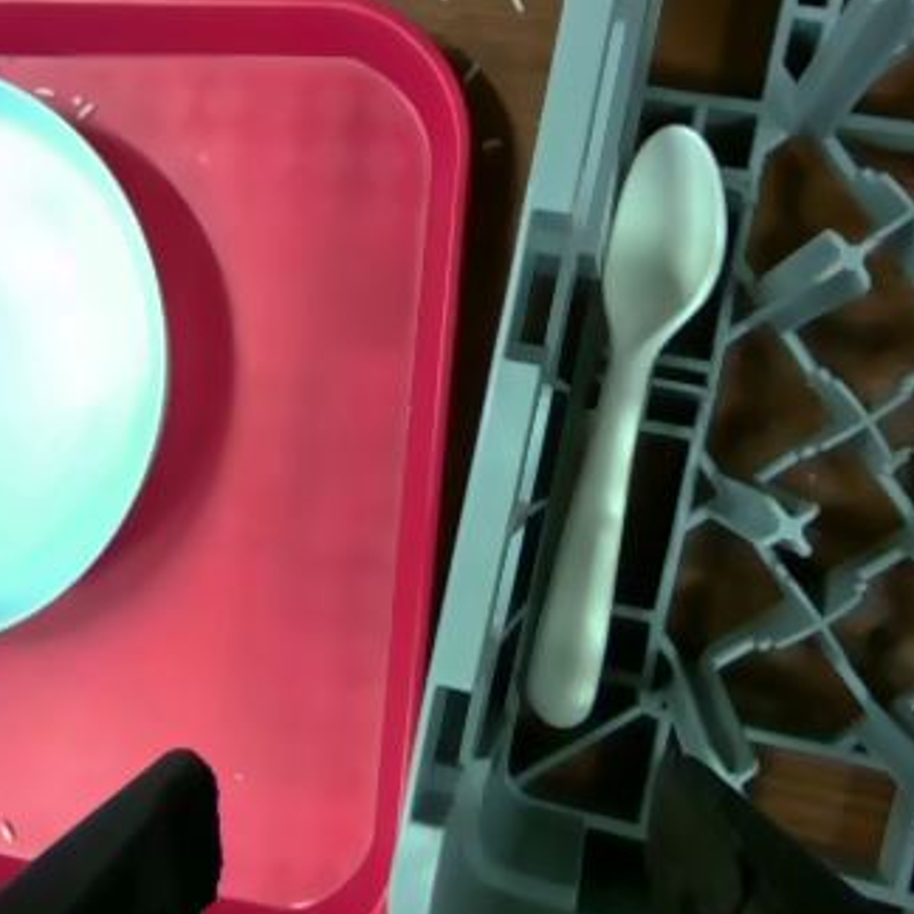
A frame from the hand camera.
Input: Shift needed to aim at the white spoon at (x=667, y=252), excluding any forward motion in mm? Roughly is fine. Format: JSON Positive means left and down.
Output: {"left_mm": -60, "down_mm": -23}
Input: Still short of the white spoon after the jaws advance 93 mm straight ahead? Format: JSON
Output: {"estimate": true}
